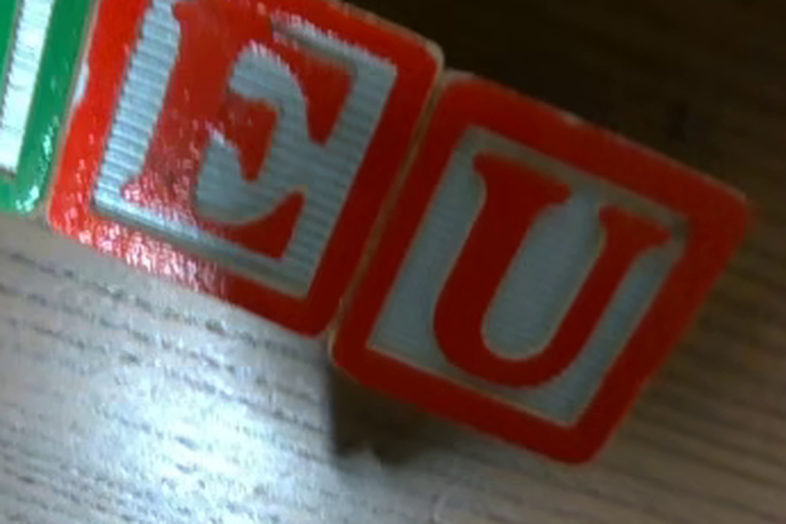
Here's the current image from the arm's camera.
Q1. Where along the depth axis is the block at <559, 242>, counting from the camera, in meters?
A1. roughly 0.067 m

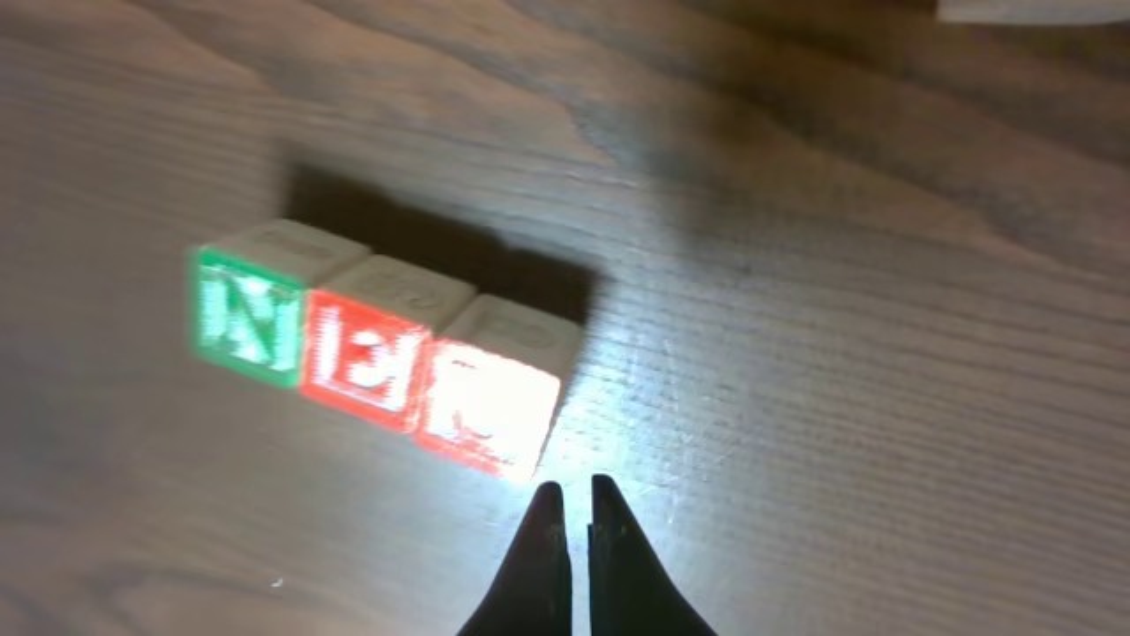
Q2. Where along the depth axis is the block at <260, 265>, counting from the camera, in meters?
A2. roughly 0.130 m

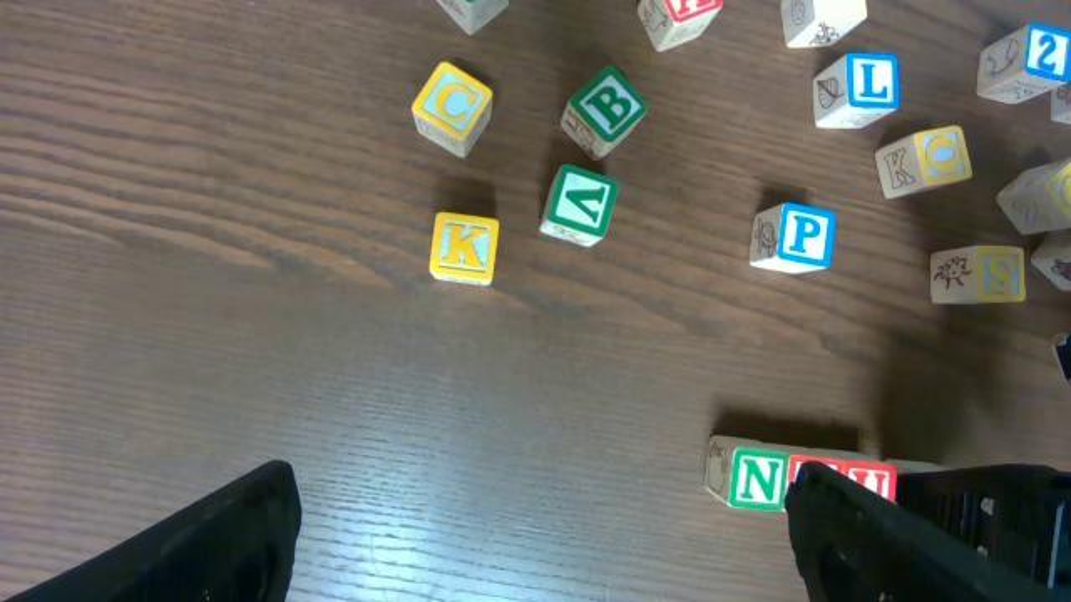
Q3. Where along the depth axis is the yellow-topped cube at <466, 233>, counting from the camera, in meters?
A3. roughly 0.259 m

